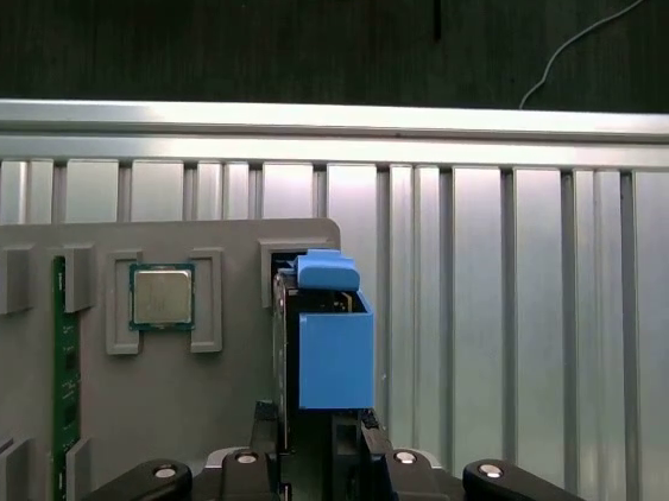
**Question:** To pick up the processor, how wide is it across? I need it in cm. No need to be exact.
**Answer:** Around 4 centimeters

**Question:** What's the distance from my viewpoint to the disk? I need it in cm. No need to be exact.
**Answer:** Around 13 centimeters

**Question:** Tell me the distance from the viewpoint to the processor. I need it in cm. No need to be exact.
**Answer:** Around 26 centimeters

**Question:** Let me know the depth of the memory stick. I need it in cm. No need to be exact.
**Answer:** Around 25 centimeters

**Question:** Could you work out the distance between the disk at (324, 347) and the processor at (161, 296)? I need it in cm. No need to be exact.
**Answer:** Around 16 centimeters

